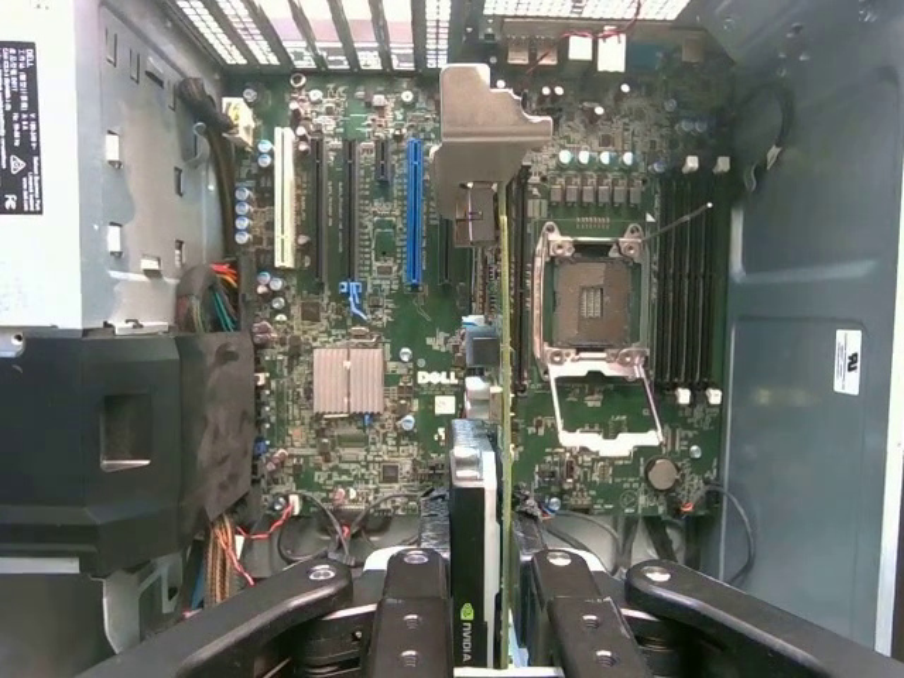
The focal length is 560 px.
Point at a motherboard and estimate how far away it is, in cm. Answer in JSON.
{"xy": [372, 317], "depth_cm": 36.2}
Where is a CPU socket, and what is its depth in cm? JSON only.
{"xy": [591, 281], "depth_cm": 36.3}
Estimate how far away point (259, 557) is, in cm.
35.7
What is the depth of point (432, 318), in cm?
36.3
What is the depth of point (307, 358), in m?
0.36
